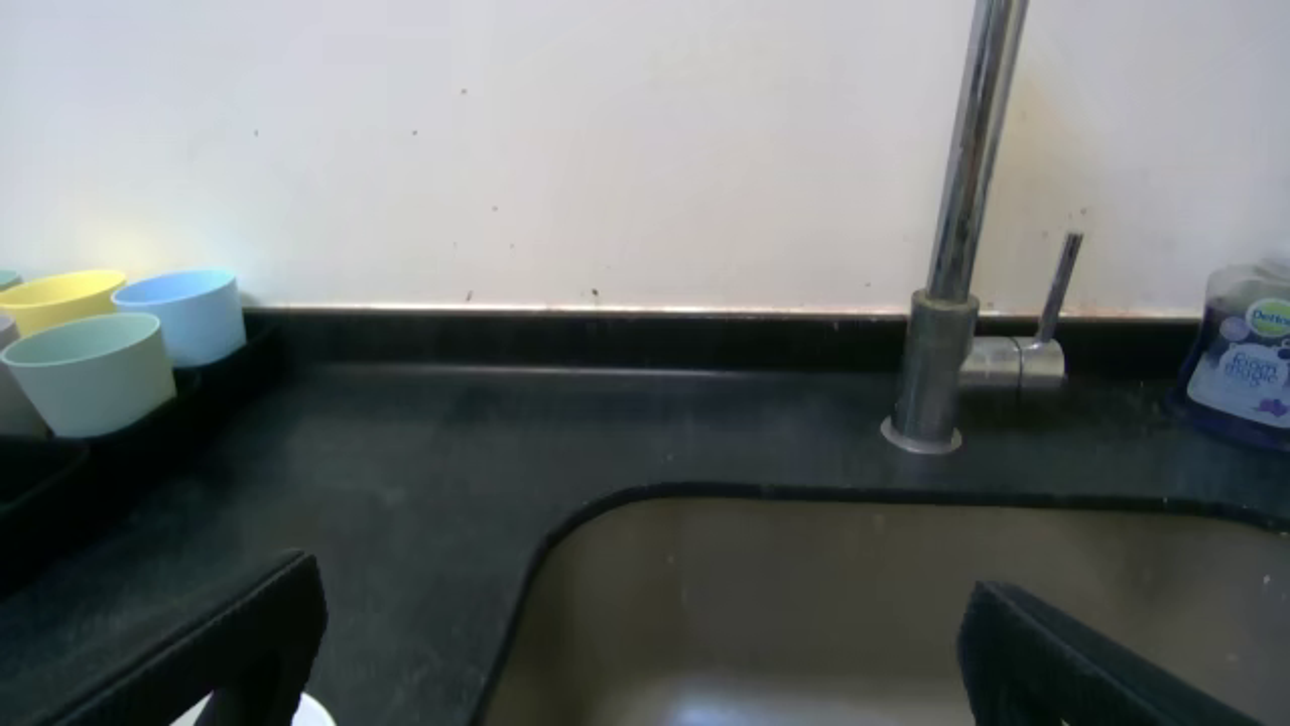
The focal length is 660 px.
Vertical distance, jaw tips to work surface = 16.5 cm
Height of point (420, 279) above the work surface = 6.9 cm
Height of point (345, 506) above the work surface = 0.0 cm
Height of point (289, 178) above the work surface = 14.7 cm
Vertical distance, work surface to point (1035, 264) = 7.9 cm
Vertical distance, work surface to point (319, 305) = 4.8 cm
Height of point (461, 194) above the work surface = 13.4 cm
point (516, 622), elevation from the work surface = 0.0 cm
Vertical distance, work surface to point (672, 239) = 10.0 cm
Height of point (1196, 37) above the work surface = 22.2 cm
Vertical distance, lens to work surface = 24.1 cm
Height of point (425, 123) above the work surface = 18.3 cm
